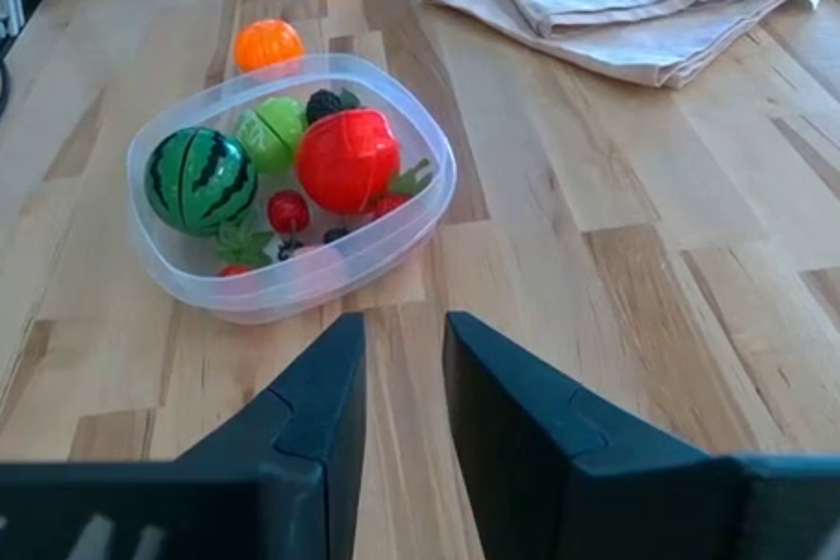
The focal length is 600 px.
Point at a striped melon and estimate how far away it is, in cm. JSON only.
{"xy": [202, 174], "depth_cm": 30.3}
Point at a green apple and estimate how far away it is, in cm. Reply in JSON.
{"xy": [272, 124], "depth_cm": 32.8}
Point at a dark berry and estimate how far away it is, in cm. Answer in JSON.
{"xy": [326, 104], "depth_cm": 33.4}
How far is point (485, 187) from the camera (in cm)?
35.0
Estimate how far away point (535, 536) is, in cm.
6.6
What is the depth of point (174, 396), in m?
0.28
